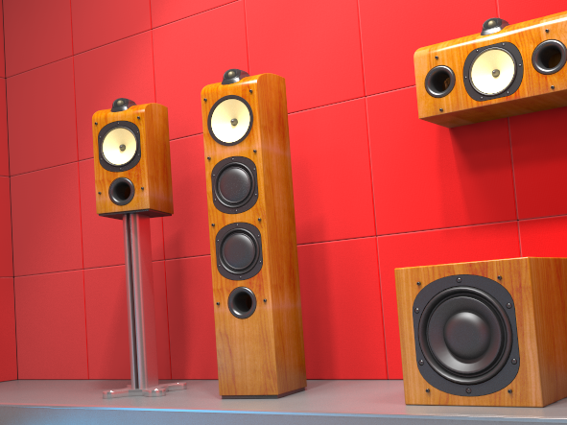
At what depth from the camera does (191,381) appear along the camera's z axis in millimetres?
3382

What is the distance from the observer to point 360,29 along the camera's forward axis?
10.1 ft

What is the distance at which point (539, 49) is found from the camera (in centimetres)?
248

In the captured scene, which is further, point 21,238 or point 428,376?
point 21,238

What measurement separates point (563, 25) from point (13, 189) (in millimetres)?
2741

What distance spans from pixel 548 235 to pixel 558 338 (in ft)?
1.78

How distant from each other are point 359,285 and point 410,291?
0.79 m

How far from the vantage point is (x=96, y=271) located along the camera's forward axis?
3787 millimetres

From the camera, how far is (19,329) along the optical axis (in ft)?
13.4

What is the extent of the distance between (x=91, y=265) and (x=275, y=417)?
179 centimetres

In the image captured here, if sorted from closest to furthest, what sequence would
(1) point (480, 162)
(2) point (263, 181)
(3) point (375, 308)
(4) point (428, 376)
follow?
(4) point (428, 376) < (2) point (263, 181) < (1) point (480, 162) < (3) point (375, 308)

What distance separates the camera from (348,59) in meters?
3.11

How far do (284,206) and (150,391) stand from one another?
30.6 inches

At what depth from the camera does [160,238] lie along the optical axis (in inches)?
141

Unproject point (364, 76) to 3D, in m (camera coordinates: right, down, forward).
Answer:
(0.29, -0.49, 3.07)

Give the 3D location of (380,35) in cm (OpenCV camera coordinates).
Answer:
(34, -63, 304)

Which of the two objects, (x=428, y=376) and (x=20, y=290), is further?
(x=20, y=290)

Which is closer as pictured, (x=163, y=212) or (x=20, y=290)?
(x=163, y=212)

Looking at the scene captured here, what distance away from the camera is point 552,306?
86.2 inches

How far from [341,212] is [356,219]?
7 centimetres

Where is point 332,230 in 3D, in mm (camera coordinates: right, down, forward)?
(177, 67, 3107)

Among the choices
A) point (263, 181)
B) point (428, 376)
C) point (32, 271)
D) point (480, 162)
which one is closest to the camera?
point (428, 376)

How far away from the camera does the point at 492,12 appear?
2.81m
